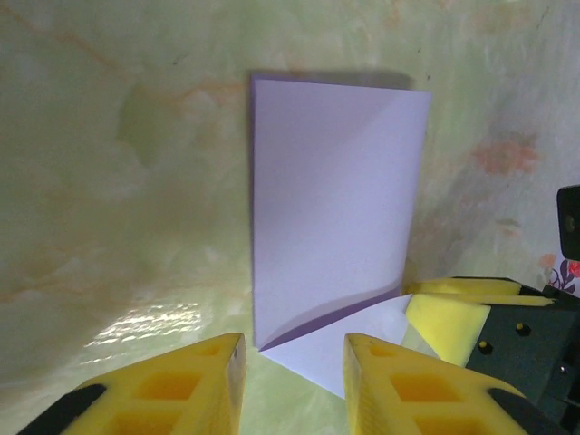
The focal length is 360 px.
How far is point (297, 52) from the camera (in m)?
0.122
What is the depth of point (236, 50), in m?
0.106
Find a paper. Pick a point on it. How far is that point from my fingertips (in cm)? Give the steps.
Where the fingertips would meet: pixel (294, 328), depth ≈ 9.5 cm
Paper: pixel (337, 149), depth ≈ 14.7 cm
Ahead = object depth - fingertip depth = 14.7 - 9.5 = 5.2 cm
Right of the fingertips ≈ 1.8 cm
Down from the fingertips ≈ -5.8 cm
Distance = sqrt(ahead^2 + right^2 + down^2) = sqrt(5.2^2 + 1.8^2 + (-5.8)^2) = 8.0 cm
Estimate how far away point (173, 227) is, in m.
0.105
